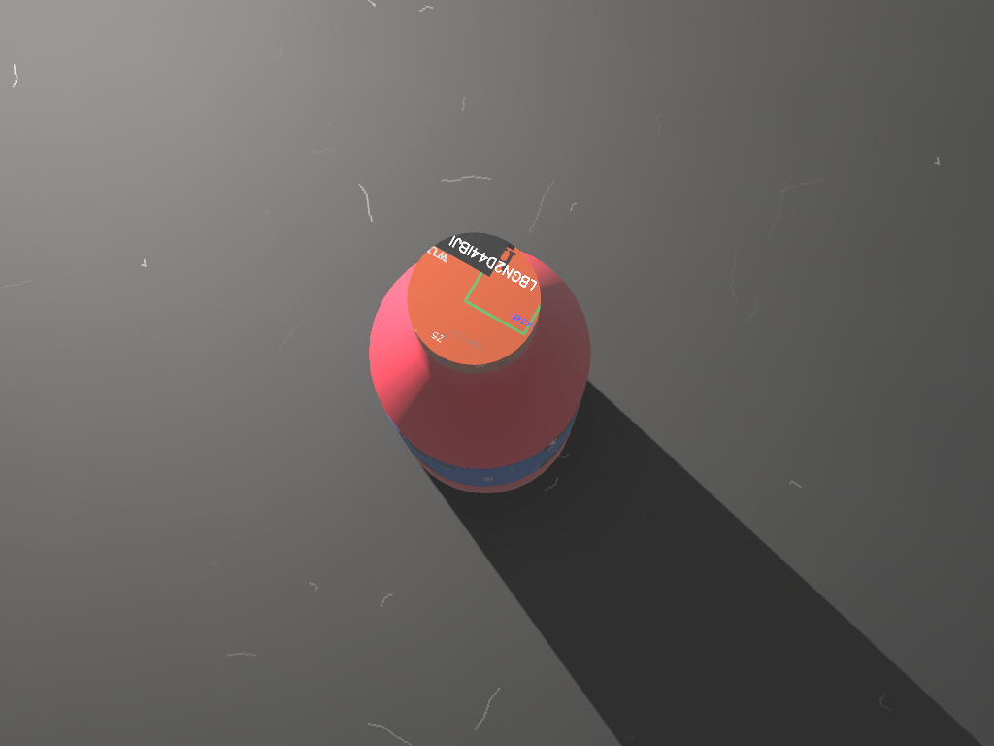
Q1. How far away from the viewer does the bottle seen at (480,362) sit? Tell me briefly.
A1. About 44.1 centimetres.

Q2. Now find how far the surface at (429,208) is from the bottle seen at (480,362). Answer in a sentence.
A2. I get 24.6 centimetres.

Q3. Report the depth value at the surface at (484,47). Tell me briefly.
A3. Somewhere near 68.7 centimetres.

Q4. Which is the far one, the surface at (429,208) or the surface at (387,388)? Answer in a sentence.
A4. It's the surface at (429,208).

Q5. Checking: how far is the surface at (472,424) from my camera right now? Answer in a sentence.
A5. The surface at (472,424) sits about 51.0 centimetres away.

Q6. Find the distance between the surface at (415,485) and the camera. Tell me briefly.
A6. About 66.9 centimetres from the camera.

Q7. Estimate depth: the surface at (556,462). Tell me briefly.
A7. Depth: 67.0 centimetres.

